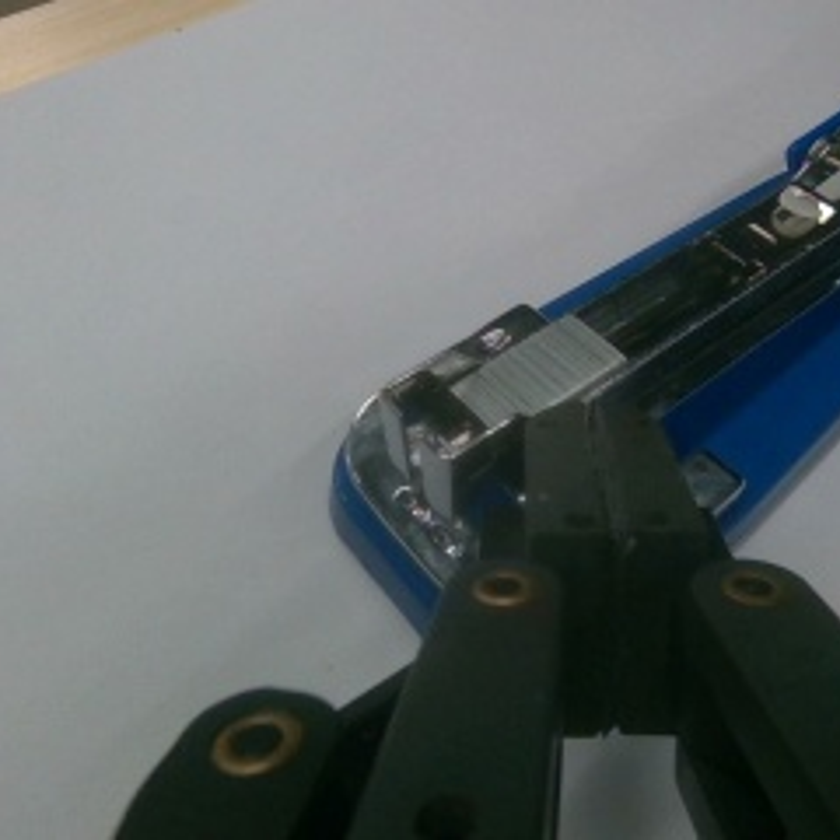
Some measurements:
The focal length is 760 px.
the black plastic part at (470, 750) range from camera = 61 mm.
